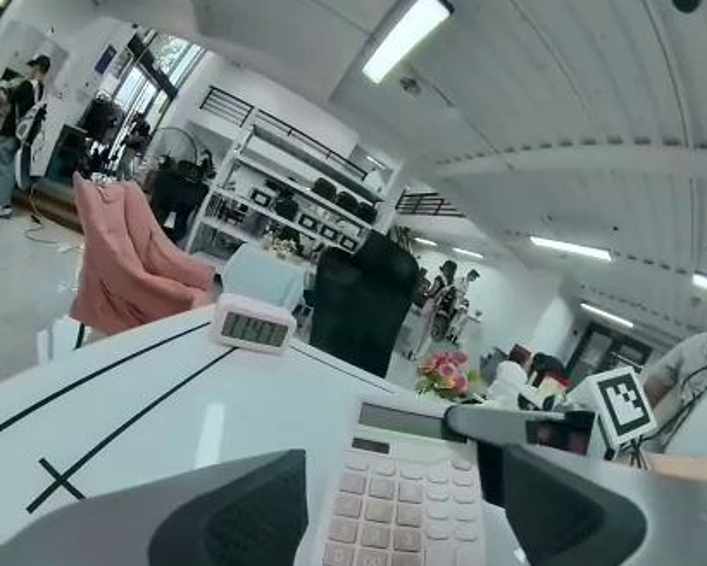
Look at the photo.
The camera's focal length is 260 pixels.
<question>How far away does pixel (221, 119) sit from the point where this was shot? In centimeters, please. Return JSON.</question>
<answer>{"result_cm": 513.4}</answer>
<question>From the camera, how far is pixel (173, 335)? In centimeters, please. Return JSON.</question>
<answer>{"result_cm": 37.8}</answer>
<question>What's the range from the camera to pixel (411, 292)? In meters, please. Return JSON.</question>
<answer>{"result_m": 1.122}</answer>
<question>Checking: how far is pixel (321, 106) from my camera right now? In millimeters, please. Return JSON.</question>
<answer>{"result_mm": 3285}</answer>
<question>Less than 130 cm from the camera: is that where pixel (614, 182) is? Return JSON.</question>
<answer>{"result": false}</answer>
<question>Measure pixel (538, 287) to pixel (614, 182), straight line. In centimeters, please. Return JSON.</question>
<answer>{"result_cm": 276.3}</answer>
